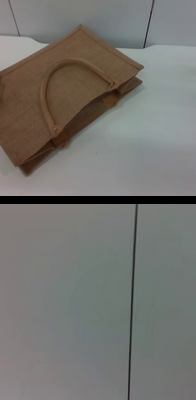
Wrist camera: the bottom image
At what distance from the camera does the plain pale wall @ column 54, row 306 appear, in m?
0.397

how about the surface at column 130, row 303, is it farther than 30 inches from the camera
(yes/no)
no

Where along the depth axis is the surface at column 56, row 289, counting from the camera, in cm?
39.3

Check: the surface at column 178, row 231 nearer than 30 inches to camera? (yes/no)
yes

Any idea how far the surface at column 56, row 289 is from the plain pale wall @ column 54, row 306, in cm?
2.7

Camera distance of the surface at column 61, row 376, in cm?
41.2

